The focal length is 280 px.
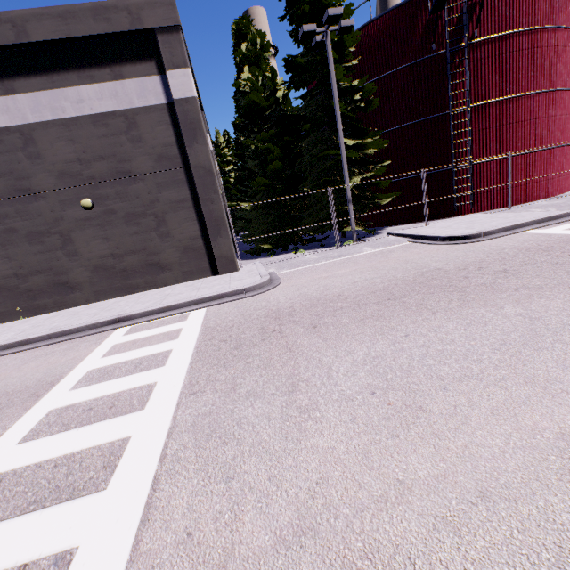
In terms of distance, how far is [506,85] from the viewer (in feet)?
52.2

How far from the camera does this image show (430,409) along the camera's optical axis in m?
3.35

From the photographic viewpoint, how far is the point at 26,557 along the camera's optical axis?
2.60 m

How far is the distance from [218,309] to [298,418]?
5910 millimetres

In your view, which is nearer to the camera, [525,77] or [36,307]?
[36,307]

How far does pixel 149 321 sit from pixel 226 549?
7961 mm

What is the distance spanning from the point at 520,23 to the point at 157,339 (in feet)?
77.0

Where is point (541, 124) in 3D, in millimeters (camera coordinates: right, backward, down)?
(15017, -16656, -9395)

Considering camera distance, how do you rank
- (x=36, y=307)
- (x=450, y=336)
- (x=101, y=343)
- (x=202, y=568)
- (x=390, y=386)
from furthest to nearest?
(x=36, y=307), (x=101, y=343), (x=450, y=336), (x=390, y=386), (x=202, y=568)

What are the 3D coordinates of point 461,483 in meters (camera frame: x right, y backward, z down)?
(1.54, -2.48, 1.72)

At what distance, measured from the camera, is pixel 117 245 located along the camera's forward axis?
41.4ft

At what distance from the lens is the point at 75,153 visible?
38.1 ft

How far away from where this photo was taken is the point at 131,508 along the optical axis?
2865 mm

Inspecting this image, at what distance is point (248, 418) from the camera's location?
3.83m

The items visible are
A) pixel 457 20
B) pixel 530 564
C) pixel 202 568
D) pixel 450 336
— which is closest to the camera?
pixel 530 564

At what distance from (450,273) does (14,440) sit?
9819mm

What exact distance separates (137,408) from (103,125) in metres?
12.1

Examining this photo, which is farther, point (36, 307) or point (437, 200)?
point (437, 200)

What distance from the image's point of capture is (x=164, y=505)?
283 centimetres

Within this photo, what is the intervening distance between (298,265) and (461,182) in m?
12.3

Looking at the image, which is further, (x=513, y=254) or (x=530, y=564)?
(x=513, y=254)

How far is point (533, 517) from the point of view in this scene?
2141 mm

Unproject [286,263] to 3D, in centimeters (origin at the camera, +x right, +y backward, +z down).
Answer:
(7, -1399, -107)
